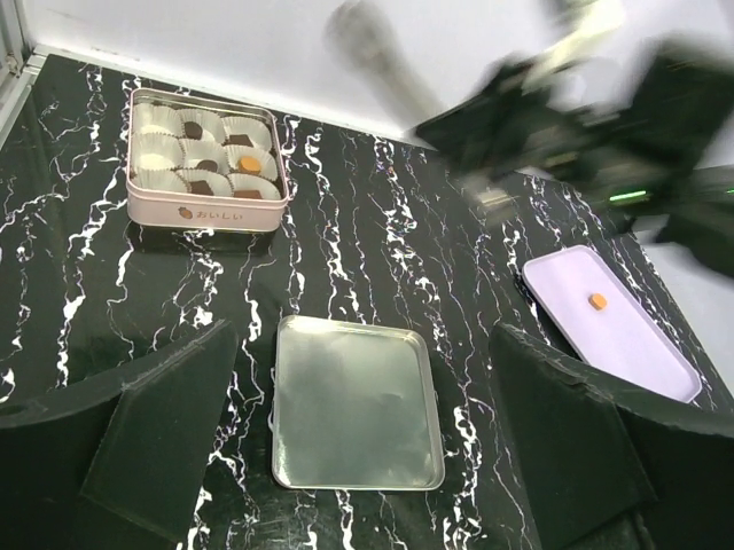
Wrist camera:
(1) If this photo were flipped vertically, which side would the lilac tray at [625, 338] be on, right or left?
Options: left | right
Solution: right
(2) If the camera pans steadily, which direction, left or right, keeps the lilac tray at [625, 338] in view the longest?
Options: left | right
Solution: right
